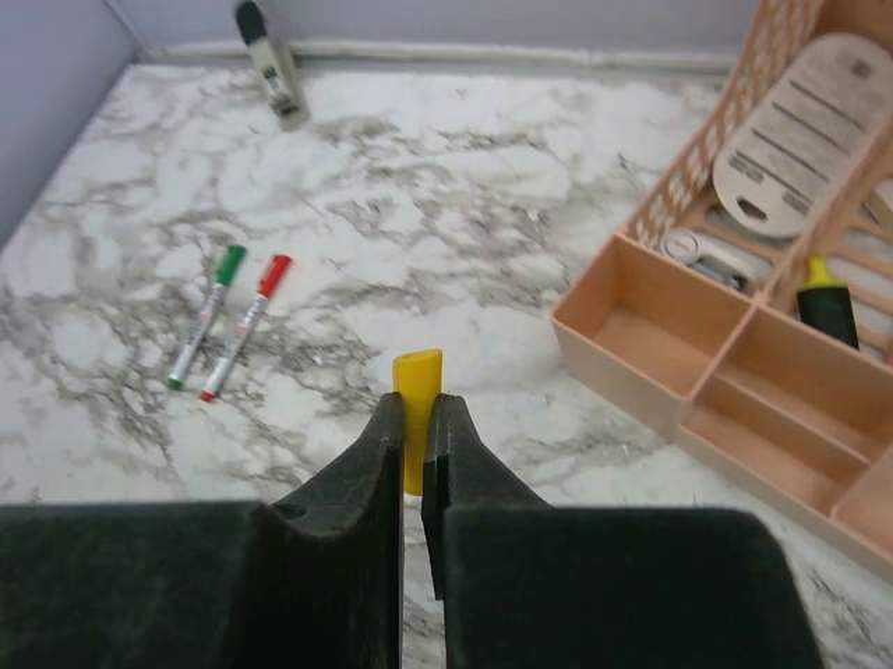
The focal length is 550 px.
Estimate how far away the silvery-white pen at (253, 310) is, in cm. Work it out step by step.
Real size ≈ 13.8 cm
Edge pixels: (206, 401), (283, 255)
Apparent size = √((283 − 206)² + (401 − 255)²) = 165 px
Distance from the camera = focal length × real size ÷ apparent size = 550 × 13.8 ÷ 165 = 46.0 cm
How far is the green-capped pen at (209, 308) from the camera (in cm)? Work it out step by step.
Real size ≈ 13.8 cm
Edge pixels: (173, 387), (239, 246)
Apparent size = √((239 − 173)² + (387 − 246)²) = 156 px
Distance from the camera = focal length × real size ÷ apparent size = 550 × 13.8 ÷ 156 = 48.7 cm
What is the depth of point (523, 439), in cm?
36.5
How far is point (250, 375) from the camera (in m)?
0.451
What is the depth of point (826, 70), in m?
0.376
